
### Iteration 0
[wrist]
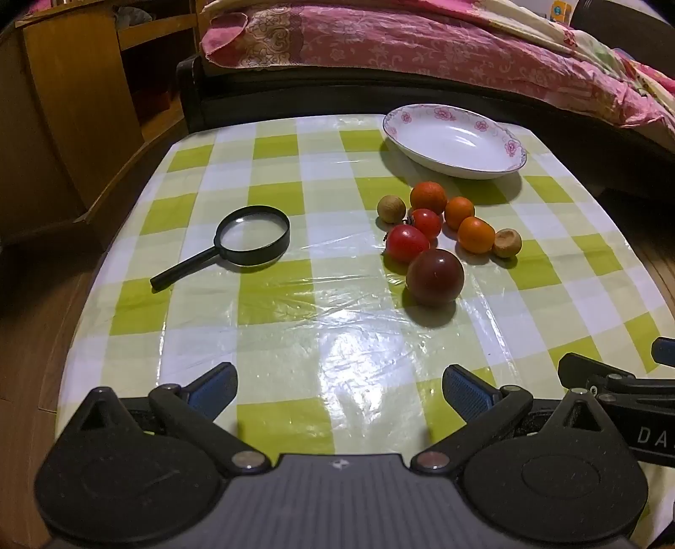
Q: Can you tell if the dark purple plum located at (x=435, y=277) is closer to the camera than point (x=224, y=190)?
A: yes
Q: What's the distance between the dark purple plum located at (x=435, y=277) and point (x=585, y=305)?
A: 16.2cm
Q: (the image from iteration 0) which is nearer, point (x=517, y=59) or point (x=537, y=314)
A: point (x=537, y=314)
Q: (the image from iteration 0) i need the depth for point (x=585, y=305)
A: 22.0cm

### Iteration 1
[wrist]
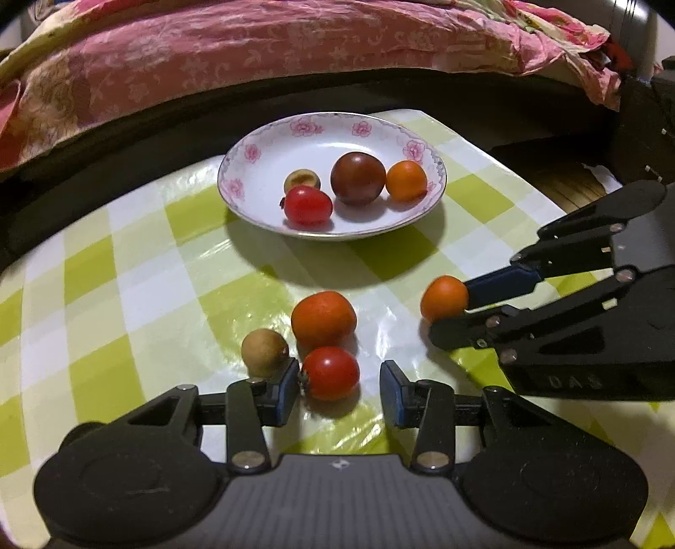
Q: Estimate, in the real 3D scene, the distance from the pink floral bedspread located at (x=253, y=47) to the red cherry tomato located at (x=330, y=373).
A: 30.6cm
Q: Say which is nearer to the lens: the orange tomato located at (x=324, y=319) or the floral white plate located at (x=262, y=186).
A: the orange tomato
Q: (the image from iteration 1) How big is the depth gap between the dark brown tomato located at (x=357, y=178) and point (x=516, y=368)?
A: 11.9cm

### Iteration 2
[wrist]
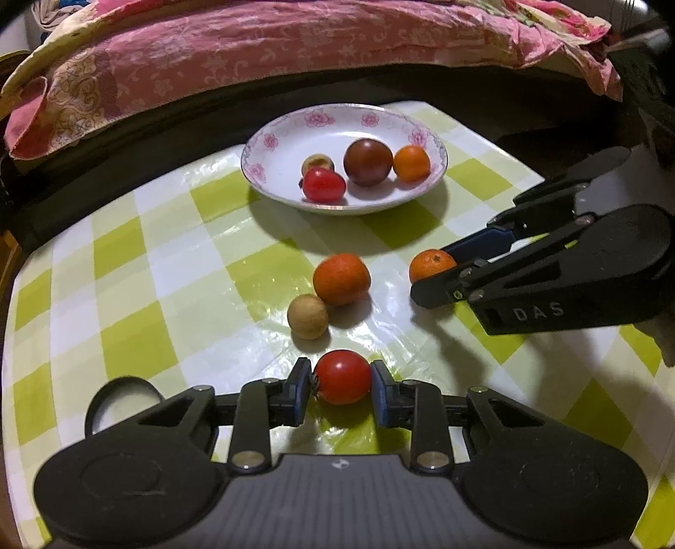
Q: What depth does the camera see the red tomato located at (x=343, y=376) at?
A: 13.8cm
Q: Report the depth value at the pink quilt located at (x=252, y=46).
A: 24.8cm
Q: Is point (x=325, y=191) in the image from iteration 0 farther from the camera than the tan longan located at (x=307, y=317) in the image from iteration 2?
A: yes
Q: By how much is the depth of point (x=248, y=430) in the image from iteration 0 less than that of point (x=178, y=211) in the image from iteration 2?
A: 9.0cm
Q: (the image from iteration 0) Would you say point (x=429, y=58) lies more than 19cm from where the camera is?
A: yes
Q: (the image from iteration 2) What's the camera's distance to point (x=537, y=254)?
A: 10.9cm
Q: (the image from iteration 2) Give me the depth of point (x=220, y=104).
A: 27.8cm
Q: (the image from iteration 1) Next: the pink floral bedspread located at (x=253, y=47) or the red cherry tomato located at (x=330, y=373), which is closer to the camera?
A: the red cherry tomato
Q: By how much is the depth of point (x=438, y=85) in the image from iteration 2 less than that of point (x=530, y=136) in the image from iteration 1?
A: 19.3cm
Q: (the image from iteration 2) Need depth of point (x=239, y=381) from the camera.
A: 17.0cm
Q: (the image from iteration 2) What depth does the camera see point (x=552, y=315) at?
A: 8.7cm
